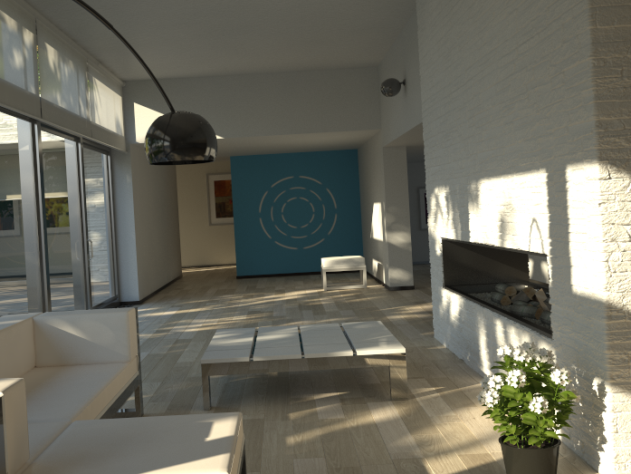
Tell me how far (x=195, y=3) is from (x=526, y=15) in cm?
384

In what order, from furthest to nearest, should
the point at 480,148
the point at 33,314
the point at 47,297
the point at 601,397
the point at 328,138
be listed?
the point at 328,138
the point at 47,297
the point at 480,148
the point at 33,314
the point at 601,397

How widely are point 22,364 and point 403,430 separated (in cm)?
202

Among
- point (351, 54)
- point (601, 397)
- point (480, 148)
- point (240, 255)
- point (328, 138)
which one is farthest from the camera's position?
point (240, 255)

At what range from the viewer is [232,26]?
8.03 metres

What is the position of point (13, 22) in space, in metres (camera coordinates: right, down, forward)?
(-2.43, -1.72, 6.29)

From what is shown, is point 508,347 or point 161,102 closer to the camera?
point 508,347

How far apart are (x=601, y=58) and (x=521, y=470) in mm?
1669

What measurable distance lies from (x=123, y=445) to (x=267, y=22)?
589 centimetres

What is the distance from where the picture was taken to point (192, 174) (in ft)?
59.2

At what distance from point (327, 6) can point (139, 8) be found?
1.74 meters

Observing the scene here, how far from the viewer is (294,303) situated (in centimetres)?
1013

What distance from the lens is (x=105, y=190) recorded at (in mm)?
10495

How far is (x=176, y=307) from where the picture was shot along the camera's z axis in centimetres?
1029

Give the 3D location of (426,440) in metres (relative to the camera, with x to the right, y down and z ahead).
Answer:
(0.54, 1.00, 3.98)

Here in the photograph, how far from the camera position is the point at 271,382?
5.51 meters

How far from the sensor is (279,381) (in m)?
5.52

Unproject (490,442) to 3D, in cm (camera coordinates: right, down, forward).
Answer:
(83, 98, 391)

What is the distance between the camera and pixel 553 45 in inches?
143

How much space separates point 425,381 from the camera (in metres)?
5.32

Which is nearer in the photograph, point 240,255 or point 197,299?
point 197,299

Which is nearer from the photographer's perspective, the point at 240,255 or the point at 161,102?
the point at 161,102

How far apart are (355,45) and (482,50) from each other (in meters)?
4.74
